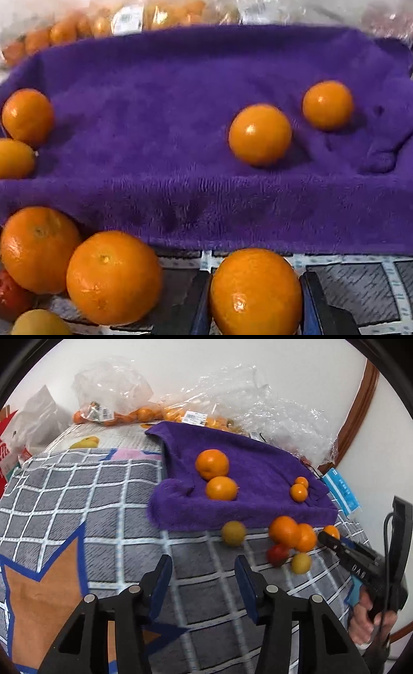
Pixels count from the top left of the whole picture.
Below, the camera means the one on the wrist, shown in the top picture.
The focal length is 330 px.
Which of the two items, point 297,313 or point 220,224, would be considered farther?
point 220,224

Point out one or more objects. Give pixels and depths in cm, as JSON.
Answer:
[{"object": "red fruit", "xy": [5, 296], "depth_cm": 12.4}, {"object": "purple towel", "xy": [196, 154], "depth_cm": 19.7}]

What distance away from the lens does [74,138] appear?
23.0 cm

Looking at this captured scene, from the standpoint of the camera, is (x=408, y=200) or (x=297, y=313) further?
(x=408, y=200)

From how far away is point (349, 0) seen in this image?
27.2 cm

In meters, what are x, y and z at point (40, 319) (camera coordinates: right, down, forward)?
(-0.069, 0.058, 0.110)

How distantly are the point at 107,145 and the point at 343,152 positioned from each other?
0.150m

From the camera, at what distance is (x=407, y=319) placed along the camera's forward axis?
0.347 ft

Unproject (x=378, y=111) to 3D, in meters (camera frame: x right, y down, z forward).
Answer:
(0.106, -0.038, 0.187)

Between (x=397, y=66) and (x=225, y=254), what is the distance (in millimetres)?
165

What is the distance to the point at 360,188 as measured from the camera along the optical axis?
0.398ft

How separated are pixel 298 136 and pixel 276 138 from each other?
0.109 ft

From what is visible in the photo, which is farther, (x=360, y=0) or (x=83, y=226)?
(x=360, y=0)

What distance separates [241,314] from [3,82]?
0.979 feet

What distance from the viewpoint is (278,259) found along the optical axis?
10.8cm

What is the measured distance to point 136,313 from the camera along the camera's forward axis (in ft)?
0.385

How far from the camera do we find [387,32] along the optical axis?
0.274 m

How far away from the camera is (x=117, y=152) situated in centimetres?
21.0
